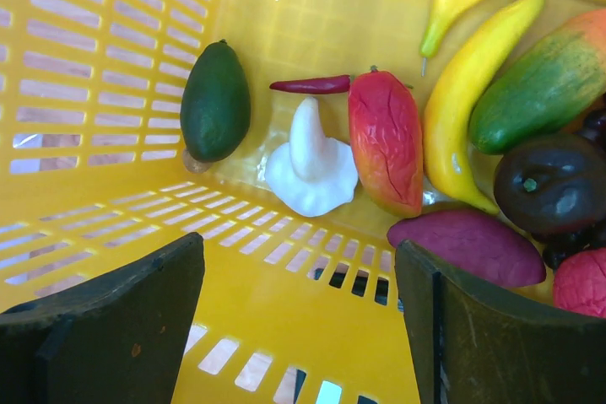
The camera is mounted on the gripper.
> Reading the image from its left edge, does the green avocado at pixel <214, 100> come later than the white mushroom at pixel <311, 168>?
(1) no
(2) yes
1
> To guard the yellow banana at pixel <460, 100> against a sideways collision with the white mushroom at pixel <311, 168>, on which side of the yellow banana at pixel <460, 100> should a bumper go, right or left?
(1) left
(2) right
1
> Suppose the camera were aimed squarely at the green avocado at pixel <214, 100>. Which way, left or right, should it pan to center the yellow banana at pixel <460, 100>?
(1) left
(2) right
2
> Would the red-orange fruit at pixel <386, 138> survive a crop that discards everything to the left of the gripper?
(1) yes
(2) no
1
